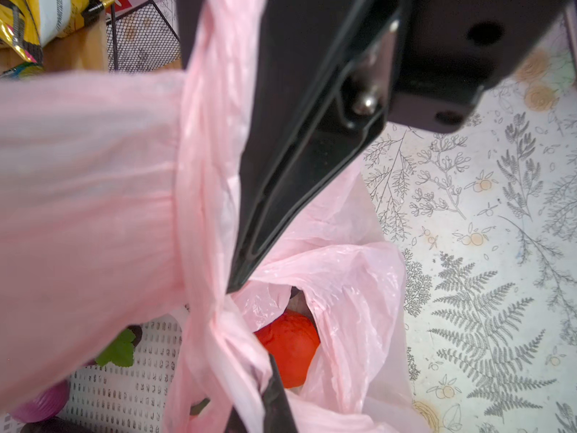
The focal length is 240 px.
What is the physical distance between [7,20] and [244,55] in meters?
0.205

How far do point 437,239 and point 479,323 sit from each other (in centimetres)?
9.0

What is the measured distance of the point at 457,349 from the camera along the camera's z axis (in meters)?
0.275

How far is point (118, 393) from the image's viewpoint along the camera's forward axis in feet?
1.027

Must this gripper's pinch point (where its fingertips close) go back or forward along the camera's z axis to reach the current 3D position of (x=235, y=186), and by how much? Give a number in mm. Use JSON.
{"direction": "back", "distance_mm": 36}

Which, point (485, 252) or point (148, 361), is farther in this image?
point (148, 361)

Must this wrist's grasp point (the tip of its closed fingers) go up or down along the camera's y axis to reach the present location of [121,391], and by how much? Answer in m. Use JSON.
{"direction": "down", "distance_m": 0.180}

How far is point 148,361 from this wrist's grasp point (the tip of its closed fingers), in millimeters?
323

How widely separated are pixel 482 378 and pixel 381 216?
18.3 cm

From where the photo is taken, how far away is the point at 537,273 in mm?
277

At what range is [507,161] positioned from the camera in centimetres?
30.0

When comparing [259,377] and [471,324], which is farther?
[471,324]

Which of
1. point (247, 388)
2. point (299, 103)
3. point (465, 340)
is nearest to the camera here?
point (299, 103)

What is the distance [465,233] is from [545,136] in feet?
0.413

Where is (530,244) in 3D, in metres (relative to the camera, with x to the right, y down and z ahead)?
(0.250, 0.028, 0.283)

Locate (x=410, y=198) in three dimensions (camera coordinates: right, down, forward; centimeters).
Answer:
(14.2, -1.9, 30.8)

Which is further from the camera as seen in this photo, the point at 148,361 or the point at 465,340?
the point at 148,361

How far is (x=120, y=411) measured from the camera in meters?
0.307

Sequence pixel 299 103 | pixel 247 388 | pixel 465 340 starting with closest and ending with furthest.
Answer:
pixel 299 103 → pixel 247 388 → pixel 465 340

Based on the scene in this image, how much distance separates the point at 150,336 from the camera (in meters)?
0.321

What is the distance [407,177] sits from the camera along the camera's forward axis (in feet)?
1.026

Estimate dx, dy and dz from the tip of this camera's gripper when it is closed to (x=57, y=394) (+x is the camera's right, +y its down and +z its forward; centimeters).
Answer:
(-31.0, 17.7, 20.0)

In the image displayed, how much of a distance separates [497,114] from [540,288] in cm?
18.1

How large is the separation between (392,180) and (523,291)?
166 millimetres

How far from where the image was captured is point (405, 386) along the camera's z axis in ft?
0.892

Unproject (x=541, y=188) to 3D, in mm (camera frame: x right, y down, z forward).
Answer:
(264, -27, 290)

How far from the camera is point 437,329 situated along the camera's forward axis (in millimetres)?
280
